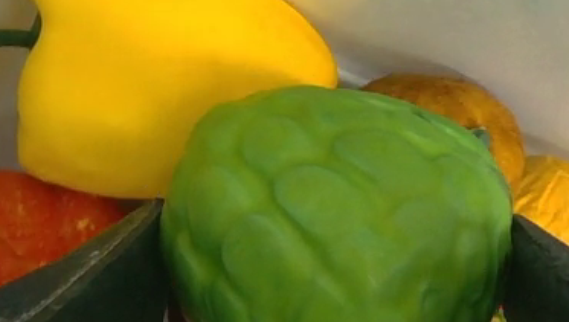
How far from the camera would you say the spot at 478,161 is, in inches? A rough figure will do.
approx. 5 inches
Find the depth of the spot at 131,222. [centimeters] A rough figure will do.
approx. 14 centimeters
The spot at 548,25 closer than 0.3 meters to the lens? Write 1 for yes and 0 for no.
1
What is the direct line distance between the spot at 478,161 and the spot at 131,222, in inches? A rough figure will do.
approx. 3 inches
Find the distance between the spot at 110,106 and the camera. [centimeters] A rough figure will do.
approx. 16 centimeters
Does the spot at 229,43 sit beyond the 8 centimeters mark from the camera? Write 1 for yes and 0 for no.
1
